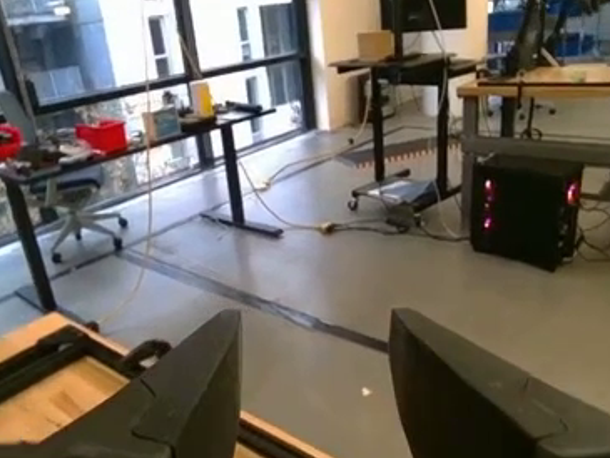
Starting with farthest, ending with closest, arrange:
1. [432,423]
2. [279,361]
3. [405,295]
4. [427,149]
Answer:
[427,149]
[405,295]
[279,361]
[432,423]

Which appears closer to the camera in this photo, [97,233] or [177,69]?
[97,233]

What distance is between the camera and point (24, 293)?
2.95 meters

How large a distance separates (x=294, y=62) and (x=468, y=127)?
284.3 centimetres

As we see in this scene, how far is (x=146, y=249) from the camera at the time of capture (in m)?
3.52

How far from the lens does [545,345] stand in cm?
222.5

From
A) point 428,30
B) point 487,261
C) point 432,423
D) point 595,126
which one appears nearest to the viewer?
point 432,423

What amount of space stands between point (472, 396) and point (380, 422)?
191.9 centimetres

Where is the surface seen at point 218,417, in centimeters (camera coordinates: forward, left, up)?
(7.8, 1.3, -2.8)

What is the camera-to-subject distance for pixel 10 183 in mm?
2332

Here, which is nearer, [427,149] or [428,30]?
[428,30]

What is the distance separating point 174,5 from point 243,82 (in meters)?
0.98

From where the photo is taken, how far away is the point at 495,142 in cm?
308.5

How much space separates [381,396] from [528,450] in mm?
2031

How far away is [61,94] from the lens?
3.90 metres

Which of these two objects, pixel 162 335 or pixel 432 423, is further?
pixel 162 335

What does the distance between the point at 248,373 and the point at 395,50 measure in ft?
7.20

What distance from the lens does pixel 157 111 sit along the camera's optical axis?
289.8 centimetres

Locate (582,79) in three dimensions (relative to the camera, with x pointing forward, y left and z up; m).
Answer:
(2.822, -1.398, 0.756)

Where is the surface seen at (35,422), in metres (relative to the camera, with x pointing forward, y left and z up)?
(0.690, 0.359, -0.258)

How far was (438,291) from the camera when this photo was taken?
2704 millimetres

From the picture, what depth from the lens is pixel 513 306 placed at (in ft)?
8.26

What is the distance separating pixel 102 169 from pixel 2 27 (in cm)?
113.2
